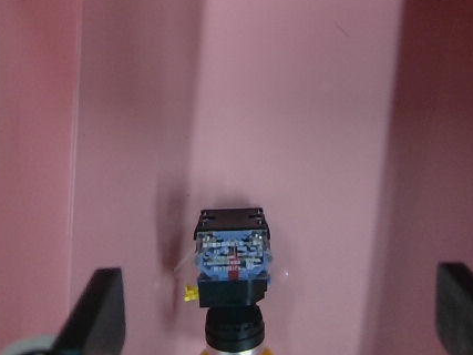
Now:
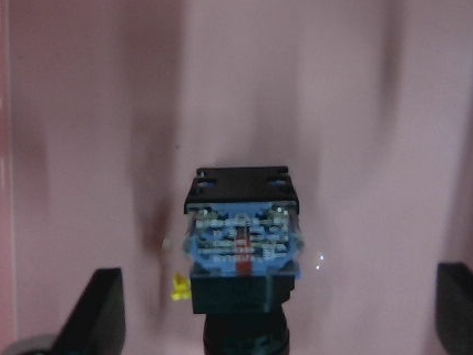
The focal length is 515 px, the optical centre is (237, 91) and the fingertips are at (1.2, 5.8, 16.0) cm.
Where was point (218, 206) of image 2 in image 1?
[217, 233]
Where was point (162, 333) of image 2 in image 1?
[174, 332]
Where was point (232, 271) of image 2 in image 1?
[225, 277]
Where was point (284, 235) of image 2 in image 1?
[260, 252]
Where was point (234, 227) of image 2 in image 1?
[227, 247]
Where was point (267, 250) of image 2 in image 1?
[248, 262]
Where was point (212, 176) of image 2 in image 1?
[211, 215]
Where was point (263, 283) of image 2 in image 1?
[245, 285]
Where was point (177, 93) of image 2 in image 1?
[189, 161]
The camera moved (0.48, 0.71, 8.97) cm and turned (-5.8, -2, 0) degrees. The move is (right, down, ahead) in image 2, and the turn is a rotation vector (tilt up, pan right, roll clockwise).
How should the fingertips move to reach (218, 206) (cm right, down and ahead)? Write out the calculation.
Match in image 1: (217, 233)
Lens distortion: small
Corrected for the turn = (217, 233) rotated by (5.8, 2, 0) degrees = (235, 178)
Parallax in y = 178 − 206 = -28 px
Pixels from centre = 178 − 91 = 87 px
Depth = (focal length × move down − pixels from centre × move ahead) / parallax = (515 × 0.71 − 87 × 8.97) / (-28) = (365.65 − 780.39) / (-28) = -414.74 / (-28) = 14.8 cm
Right of the camera = (x − centre x) × depth / focal length = (218 − 237) × 14.8 / 515 = -0.5 cm
Down from the camera = (y − centre y) × depth / focal length = (206 − 91) × 14.8 / 515 = 3.3 cm
Offset = (right, down, depth) − fingertips = (-0.5, 3.3, 14.8) − (1.2, 5.8, 16.0) = (-1.7, -2.5, -1.2) cm
Between the fingers? no
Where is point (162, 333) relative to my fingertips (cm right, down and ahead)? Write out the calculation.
Match in image 1: (174, 332)
Lens distortion: small
Corrected for the turn = (174, 332) rotated by (5.8, 2, 0) degrees = (194, 270)
Parallax in y = 270 − 333 = -63 px
Pixels from centre = 270 − 91 = 179 px
Depth = (focal length × move down − pixels from centre × move ahead) / parallax = (515 × 0.71 − 179 × 8.97) / (-63) = (365.65 − 1605.63) / (-63) = -1239.98 / (-63) = 19.7 cm
Right of the camera = (x − centre x) × depth / focal length = (162 − 237) × 19.7 / 515 = -2.9 cm
Down from the camera = (y − centre y) × depth / focal length = (333 − 91) × 19.7 / 515 = 9.3 cm
Offset = (right, down, depth) − fingertips = (-2.9, 9.3, 19.7) − (1.2, 5.8, 16.0) = (-4.1, 3.5, 3.7) cm
Between the fingers? no
